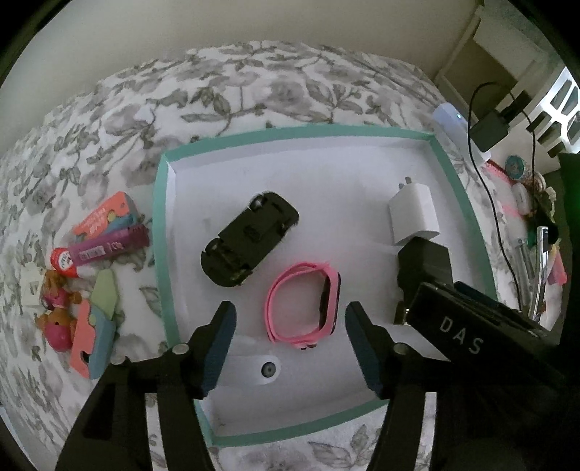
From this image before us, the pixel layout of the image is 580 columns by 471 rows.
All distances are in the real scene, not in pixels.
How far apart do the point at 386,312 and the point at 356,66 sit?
384mm

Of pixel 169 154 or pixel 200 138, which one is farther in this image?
pixel 200 138

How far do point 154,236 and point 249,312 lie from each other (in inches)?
3.52

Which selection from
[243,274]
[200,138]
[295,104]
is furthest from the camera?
[295,104]

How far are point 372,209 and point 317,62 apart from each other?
0.271 m

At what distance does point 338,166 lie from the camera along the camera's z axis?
202 millimetres

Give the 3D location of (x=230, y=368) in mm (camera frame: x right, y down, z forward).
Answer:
(-32, 66, 107)

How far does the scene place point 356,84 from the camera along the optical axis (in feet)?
0.832

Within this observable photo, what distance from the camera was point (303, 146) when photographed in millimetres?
199

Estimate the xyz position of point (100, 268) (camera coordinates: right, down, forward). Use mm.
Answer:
(-177, 18, 154)

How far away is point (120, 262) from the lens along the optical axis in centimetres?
15.9

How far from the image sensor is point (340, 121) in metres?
0.225

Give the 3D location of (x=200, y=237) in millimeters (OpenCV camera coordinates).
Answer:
(-72, -9, 170)

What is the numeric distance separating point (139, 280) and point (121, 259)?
2.9 centimetres

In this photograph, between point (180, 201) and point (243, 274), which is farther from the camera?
point (180, 201)

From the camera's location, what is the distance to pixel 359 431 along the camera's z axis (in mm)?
140

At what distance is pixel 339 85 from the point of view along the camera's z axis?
229mm

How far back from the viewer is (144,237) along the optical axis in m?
0.158

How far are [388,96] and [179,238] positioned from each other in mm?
339

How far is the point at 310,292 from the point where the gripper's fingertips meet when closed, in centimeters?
4.1

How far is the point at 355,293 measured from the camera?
172 mm

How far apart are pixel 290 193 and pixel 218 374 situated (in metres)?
0.152

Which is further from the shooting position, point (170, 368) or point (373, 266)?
point (373, 266)

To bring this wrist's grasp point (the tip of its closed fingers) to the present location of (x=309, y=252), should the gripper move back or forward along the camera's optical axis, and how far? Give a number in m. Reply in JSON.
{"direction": "forward", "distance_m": 0.046}

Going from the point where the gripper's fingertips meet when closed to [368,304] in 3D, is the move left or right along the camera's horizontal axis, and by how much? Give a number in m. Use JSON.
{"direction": "right", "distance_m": 0.065}

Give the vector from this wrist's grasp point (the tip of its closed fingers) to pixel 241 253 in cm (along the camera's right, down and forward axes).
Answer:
(-3.1, -3.2, 1.5)

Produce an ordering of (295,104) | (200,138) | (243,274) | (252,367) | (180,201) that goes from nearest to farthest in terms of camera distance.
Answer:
1. (252,367)
2. (243,274)
3. (180,201)
4. (200,138)
5. (295,104)
